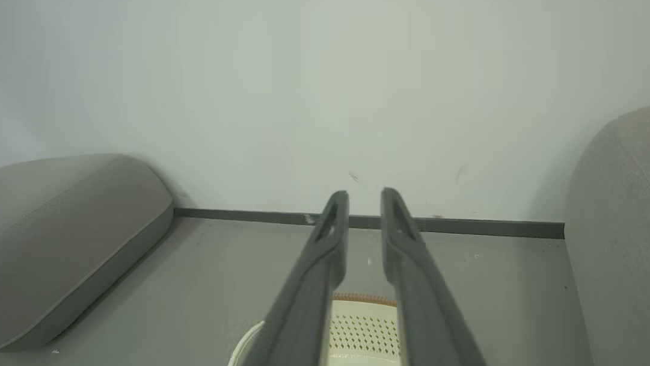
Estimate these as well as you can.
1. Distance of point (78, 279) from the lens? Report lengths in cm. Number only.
79.5
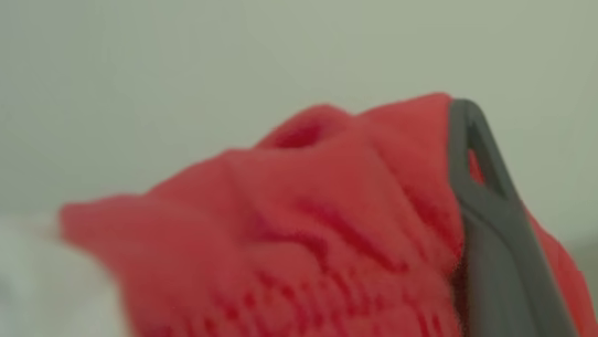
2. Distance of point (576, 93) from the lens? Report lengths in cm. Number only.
49.5
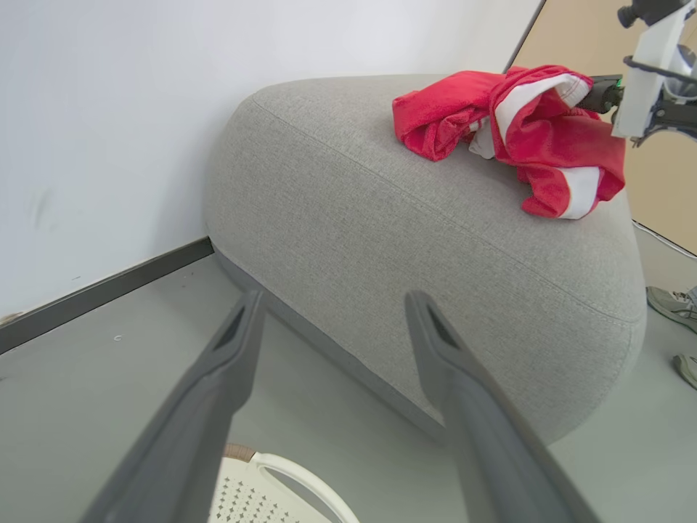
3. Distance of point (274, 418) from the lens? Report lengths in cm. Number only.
46.6
